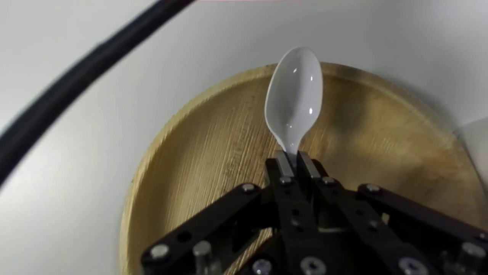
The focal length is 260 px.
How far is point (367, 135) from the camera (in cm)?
20.5
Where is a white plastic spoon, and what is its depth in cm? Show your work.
Pixel: (296, 95)
Edge pixels: (279, 144), (310, 50)
Size in pixels = sqrt((310 - 279)^2 + (144 - 50)^2) = 99 px
Actual size: about 6.2 cm
Depth = focal length * actual size / size in pixels = 260 * 6.2 / 99 = 16.3 cm
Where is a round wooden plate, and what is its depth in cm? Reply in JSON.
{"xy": [198, 172], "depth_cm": 21.0}
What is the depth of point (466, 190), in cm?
19.1
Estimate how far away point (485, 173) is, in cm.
20.1
